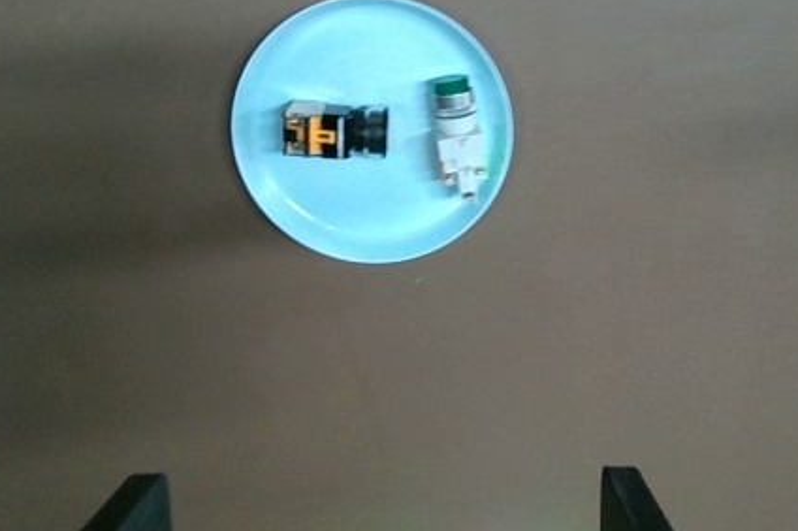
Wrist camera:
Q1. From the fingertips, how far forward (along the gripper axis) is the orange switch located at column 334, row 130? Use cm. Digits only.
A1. 30.7

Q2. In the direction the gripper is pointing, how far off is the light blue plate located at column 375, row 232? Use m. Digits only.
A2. 0.360

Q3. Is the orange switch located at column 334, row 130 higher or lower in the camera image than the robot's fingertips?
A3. higher

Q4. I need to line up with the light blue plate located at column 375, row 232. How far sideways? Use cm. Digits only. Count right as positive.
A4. -3.5

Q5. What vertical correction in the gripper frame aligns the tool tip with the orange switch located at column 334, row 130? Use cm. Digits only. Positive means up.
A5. 8.5

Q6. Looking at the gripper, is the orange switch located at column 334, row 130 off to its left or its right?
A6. left

